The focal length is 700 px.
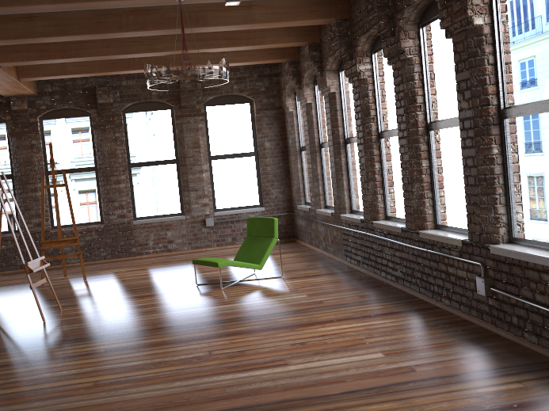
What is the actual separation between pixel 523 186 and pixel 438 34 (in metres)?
1.94

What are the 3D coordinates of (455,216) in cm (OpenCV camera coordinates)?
(167, 10, 649)

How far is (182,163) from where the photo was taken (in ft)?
42.4

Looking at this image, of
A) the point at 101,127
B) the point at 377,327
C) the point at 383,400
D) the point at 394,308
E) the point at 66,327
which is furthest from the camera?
the point at 101,127

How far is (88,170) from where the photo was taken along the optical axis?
12736 mm

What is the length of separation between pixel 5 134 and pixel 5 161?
0.50m

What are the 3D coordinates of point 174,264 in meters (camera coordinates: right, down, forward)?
(-1.63, 0.97, 11.41)

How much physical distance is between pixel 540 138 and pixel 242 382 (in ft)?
8.86

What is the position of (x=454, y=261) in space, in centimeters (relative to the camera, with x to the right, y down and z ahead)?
(159, 50, 621)

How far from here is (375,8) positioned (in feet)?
22.7

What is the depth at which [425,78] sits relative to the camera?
269 inches

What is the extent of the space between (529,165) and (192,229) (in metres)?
8.55

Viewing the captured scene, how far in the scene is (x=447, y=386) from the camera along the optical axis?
14.4 feet

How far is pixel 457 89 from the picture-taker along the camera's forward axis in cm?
579

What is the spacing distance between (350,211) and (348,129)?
1.14m

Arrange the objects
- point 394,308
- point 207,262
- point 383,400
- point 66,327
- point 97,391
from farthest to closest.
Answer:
point 207,262 → point 66,327 → point 394,308 → point 97,391 → point 383,400

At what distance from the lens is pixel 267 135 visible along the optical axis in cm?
1314

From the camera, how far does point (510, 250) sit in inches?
205

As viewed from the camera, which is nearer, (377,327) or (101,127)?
(377,327)

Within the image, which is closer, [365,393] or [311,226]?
[365,393]

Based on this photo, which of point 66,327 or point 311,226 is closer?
point 66,327

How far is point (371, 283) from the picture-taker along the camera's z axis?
8108 mm

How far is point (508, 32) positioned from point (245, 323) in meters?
3.46
